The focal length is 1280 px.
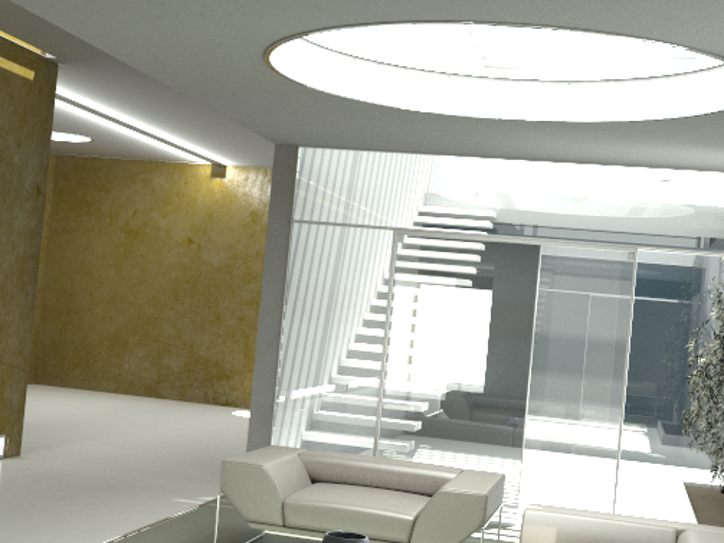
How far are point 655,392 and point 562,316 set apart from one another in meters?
6.26

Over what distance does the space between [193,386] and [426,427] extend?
8396mm

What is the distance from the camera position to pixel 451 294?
957cm

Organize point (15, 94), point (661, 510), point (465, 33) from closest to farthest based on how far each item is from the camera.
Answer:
point (465, 33) → point (15, 94) → point (661, 510)

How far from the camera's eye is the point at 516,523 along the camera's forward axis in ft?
30.8

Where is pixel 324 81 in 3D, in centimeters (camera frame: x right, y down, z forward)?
(-21, -108, 726)

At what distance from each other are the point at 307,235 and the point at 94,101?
12.6 ft

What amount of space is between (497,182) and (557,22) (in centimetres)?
438

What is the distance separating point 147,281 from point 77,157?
6.82 feet

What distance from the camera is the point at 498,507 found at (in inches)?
296

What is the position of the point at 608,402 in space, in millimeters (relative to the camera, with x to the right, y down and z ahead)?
(1767, 943, 9303)

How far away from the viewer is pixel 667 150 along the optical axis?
8514 mm

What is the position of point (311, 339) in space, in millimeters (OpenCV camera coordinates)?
(-390, 521, 9814)

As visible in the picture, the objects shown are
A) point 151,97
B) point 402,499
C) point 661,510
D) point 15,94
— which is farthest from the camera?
point 151,97

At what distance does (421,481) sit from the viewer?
24.8 ft

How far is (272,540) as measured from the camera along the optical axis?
310 inches

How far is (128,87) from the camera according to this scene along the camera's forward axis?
37.9ft

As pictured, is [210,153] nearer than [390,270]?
No

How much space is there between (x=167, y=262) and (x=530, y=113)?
1063 cm

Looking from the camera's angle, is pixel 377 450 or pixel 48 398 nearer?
pixel 377 450

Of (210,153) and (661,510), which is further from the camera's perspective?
(210,153)

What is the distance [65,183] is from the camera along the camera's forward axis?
18.0m

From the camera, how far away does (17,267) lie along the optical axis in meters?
10.2
